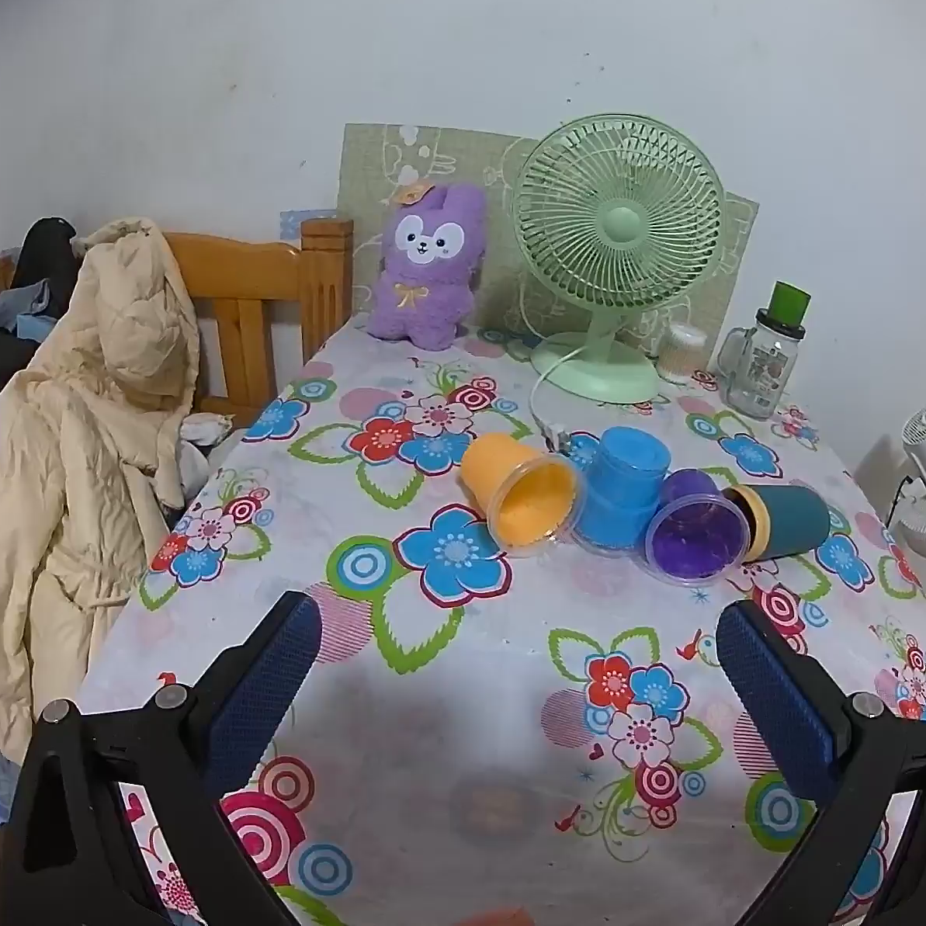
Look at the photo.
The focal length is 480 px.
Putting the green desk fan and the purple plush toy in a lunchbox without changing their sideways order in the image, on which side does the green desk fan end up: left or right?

right

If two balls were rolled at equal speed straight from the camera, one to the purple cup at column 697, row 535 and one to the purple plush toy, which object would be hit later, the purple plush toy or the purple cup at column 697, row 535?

the purple plush toy

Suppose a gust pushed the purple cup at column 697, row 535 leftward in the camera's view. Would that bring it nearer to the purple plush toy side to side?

yes

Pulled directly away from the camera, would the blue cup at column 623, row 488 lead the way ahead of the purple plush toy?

no

